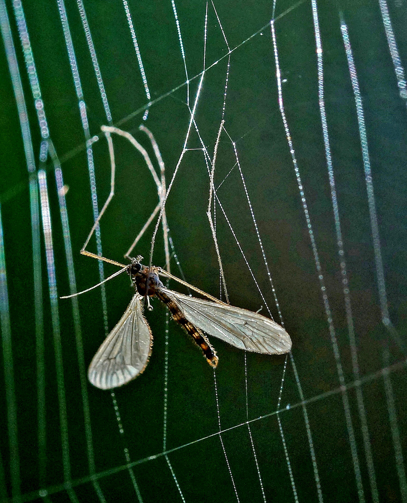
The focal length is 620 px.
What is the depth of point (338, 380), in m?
0.041
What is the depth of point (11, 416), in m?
0.042
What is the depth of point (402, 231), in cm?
4.0
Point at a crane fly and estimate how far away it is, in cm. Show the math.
Location: (188, 315)
Opposite edges: (61, 297), (276, 323)
Span in the image = sqrt((276 - 61)^2 + (323 - 297)^2) = 217 px
True span: about 1.0 cm
Distance = focal length * true span / span in the image = 620 * 1.0 / 217 = 2.9 cm
